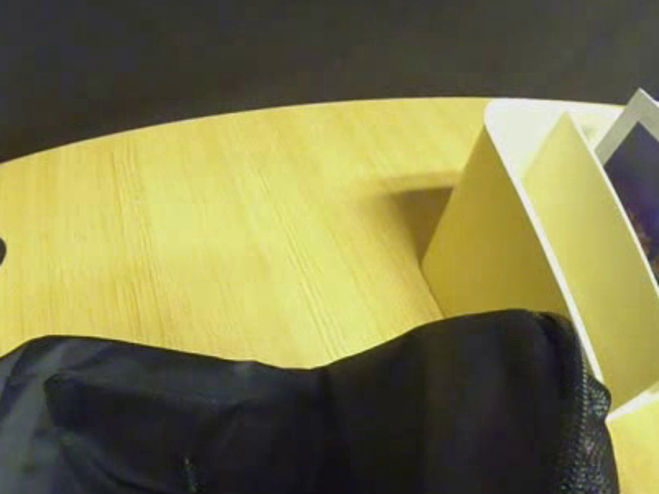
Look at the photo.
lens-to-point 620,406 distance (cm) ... 34.9
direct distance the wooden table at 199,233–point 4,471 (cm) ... 28.6
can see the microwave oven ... NO
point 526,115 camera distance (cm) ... 37.2
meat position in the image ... not in view
